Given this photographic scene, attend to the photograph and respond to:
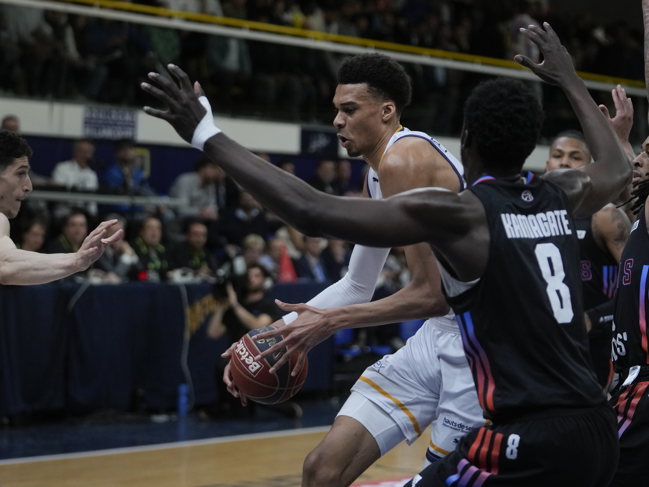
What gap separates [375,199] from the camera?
8.38 feet

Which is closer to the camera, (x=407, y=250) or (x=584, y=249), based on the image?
(x=407, y=250)

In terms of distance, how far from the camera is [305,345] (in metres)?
3.54

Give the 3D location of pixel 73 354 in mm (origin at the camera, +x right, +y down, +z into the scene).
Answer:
(-2493, 1103, 8607)

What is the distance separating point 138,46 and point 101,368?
4288 millimetres

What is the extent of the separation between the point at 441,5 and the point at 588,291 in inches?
492

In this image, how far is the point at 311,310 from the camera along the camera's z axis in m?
3.54

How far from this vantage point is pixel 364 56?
4.34 m

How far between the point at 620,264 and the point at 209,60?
8.56 m

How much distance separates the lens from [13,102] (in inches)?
394

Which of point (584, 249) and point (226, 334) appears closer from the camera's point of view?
point (584, 249)

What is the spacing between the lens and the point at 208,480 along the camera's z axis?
6554 mm

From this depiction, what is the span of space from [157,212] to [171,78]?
173 cm

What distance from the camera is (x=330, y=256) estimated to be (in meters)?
11.1

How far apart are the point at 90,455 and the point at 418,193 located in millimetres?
5556

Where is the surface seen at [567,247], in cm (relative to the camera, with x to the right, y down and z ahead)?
(76, 1, 273)

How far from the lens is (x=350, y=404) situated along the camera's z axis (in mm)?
3936

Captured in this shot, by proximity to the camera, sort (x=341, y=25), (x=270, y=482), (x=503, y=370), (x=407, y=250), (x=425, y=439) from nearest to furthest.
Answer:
1. (x=503, y=370)
2. (x=407, y=250)
3. (x=270, y=482)
4. (x=425, y=439)
5. (x=341, y=25)

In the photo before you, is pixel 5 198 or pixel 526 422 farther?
pixel 5 198

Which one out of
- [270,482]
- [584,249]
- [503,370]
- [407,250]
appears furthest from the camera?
[270,482]

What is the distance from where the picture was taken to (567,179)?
302 cm

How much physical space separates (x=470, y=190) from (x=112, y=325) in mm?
6727

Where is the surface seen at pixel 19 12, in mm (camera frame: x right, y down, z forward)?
(-3463, -2630, 9864)
